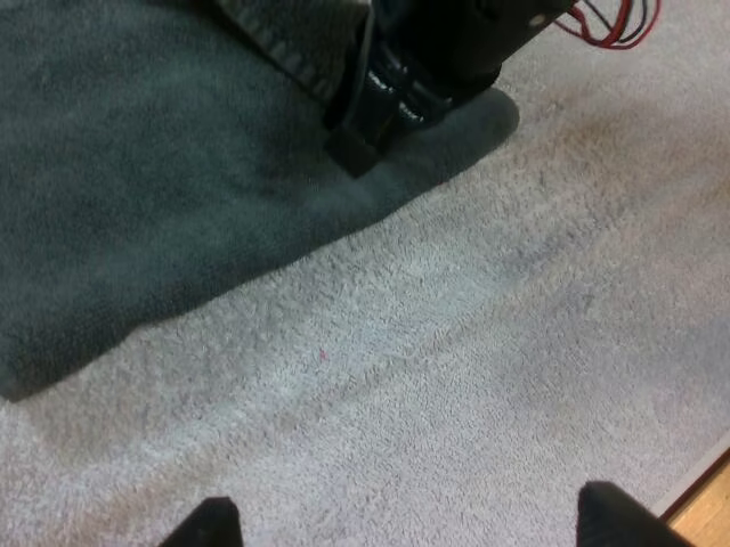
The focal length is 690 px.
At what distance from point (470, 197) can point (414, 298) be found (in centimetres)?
6.9

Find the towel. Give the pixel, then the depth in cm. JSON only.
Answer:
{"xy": [136, 194], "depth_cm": 31.1}

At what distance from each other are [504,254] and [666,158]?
0.14m

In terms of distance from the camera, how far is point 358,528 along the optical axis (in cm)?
30.1

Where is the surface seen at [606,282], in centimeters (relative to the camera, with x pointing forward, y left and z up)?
(39.0, -12.5, 0.2)

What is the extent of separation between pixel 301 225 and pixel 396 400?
95 mm

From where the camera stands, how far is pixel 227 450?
288mm

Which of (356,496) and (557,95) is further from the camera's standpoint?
(557,95)

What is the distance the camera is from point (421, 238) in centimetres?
35.3

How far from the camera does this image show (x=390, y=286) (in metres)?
0.34

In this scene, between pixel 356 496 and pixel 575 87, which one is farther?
pixel 575 87

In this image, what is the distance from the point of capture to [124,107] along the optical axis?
1.052 ft

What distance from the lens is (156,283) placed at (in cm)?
30.0

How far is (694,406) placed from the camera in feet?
1.29

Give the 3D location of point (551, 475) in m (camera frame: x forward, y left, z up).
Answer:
(0.346, -0.083, -0.094)

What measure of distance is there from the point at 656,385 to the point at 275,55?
270 mm

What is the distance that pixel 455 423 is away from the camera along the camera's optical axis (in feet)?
1.09
